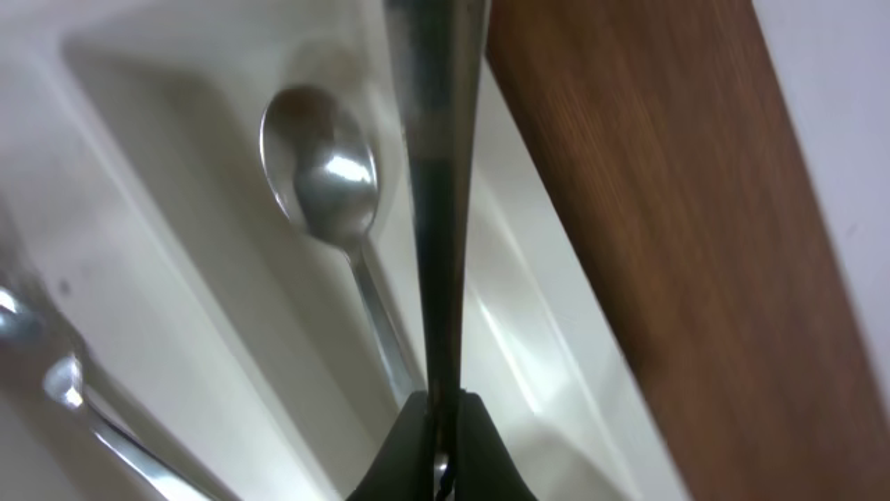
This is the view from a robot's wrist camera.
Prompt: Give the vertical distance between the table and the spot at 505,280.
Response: 18 mm

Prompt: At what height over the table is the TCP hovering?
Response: 114 mm

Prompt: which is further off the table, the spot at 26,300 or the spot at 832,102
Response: The spot at 832,102

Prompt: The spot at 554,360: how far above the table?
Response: 18 mm

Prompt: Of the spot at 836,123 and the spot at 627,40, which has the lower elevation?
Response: The spot at 627,40

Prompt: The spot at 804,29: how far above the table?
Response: 31 mm

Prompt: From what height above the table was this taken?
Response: 207 mm

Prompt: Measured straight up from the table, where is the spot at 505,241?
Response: 21 mm

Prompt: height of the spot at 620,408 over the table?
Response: 35 mm

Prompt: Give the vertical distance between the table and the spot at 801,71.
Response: 26 mm

